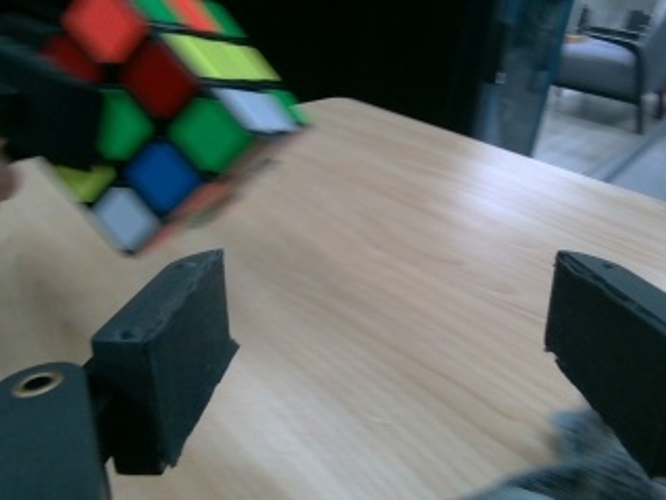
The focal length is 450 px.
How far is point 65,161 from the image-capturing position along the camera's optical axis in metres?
0.124

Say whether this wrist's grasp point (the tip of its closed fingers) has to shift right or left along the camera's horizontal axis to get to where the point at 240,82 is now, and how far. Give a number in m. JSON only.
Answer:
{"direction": "left", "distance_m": 0.039}

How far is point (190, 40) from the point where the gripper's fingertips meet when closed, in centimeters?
8.3

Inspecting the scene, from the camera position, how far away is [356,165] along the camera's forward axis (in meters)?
0.465

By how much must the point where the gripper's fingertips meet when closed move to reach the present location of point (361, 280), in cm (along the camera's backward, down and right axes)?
(-18.9, 1.4, 0.6)

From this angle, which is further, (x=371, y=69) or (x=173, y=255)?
(x=371, y=69)

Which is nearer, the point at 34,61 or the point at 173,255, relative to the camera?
the point at 34,61

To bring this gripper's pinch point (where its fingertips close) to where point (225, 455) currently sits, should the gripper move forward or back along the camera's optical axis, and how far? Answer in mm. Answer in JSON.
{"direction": "forward", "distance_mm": 83}

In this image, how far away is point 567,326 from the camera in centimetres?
8.9

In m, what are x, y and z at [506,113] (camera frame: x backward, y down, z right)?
(-1.765, -0.542, 0.691)

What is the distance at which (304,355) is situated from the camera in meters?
0.244

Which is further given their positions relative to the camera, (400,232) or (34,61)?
(400,232)

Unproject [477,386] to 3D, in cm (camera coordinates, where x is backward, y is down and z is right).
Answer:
(-22.8, 7.0, 7.4)

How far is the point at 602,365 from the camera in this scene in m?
0.078

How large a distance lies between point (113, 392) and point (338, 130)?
0.522 m

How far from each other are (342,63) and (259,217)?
1231 mm

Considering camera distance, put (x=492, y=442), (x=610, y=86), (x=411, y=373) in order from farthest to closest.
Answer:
(x=610, y=86)
(x=411, y=373)
(x=492, y=442)

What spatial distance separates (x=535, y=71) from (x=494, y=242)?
1.622 metres

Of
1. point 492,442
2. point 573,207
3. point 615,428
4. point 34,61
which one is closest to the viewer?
point 615,428

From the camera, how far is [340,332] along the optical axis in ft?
0.850

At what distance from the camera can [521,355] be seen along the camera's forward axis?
0.248 meters

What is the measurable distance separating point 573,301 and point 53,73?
5.28 inches

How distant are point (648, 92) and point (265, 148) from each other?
323.1cm

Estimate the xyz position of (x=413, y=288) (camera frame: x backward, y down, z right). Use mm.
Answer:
(-295, 25, 53)

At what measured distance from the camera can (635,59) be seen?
96.96 inches

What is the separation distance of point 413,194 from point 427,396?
0.229 m

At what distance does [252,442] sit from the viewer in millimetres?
200
